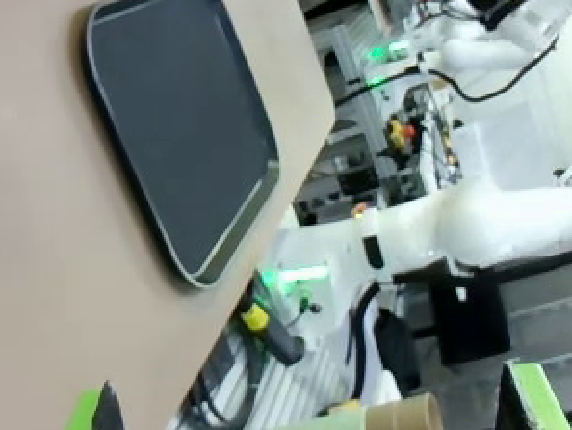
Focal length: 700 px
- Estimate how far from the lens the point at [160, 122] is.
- About 617 mm.
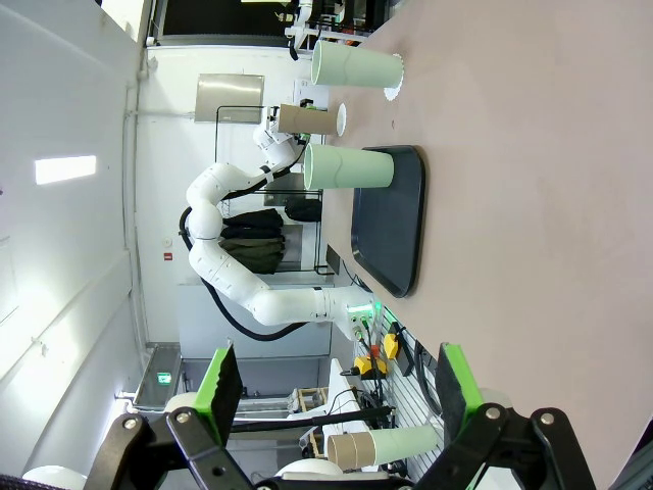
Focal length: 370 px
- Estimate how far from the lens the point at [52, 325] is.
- About 2071 mm.
